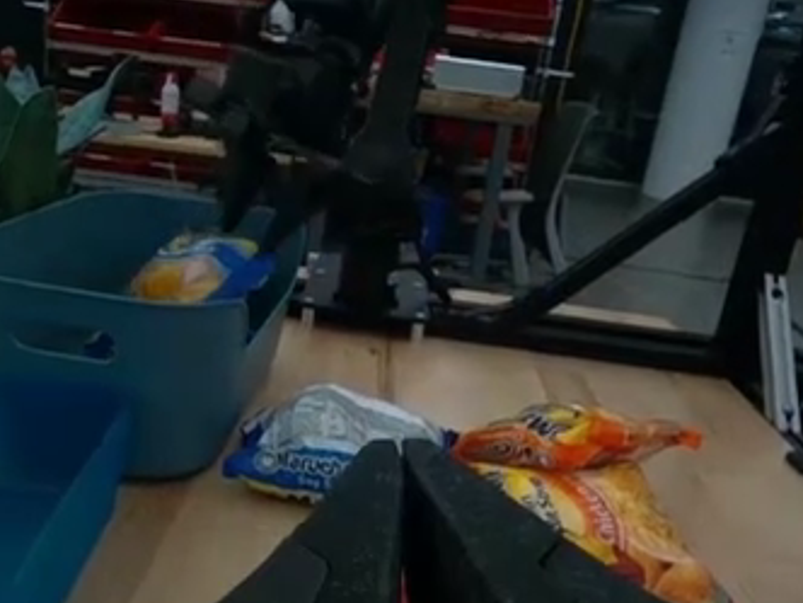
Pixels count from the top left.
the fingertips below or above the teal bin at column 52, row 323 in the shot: Below.
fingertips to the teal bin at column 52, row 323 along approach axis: 303 mm.
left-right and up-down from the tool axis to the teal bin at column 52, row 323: Left 166 mm, then down 77 mm.
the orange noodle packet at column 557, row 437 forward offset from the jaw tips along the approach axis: 333 mm.
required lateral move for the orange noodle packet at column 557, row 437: Right.
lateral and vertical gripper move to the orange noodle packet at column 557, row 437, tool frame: Right 121 mm, then down 160 mm.
